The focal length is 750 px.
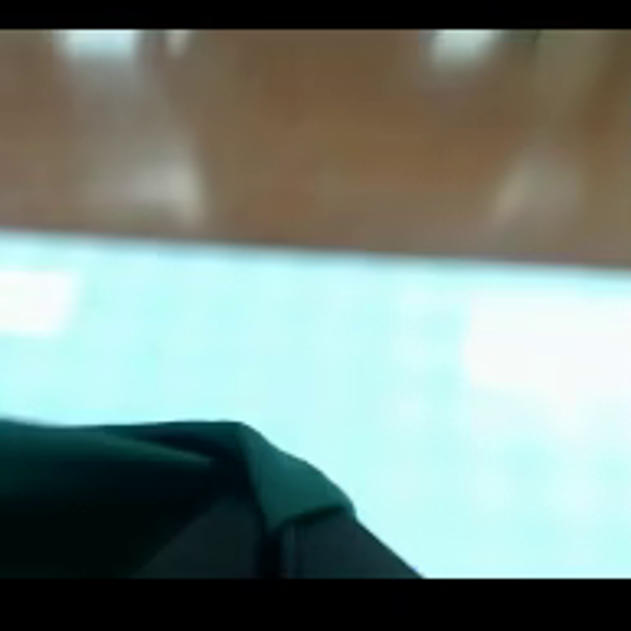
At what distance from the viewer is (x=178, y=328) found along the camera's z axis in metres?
0.800

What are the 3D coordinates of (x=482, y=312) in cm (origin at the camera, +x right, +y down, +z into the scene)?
(17.5, -0.3, 80.3)

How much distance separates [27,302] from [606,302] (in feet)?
2.040

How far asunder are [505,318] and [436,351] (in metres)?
0.083

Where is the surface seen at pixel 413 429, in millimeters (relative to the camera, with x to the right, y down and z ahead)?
(94, 110, 725)

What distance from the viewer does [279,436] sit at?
0.723 meters

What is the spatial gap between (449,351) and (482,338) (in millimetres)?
38

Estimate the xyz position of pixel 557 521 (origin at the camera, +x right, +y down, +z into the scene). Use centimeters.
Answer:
(21.2, 18.1, 66.7)

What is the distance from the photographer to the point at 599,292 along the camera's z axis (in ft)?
2.672

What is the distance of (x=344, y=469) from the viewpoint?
0.703 metres

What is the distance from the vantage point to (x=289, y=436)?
72.3cm

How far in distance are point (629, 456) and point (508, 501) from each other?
4.88 inches

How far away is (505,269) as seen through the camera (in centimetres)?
83.4

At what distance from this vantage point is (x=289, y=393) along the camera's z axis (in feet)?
2.467

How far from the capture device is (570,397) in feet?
2.438

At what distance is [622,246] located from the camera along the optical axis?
2.778 feet

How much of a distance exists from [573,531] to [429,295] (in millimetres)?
279

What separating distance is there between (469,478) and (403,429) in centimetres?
7.6
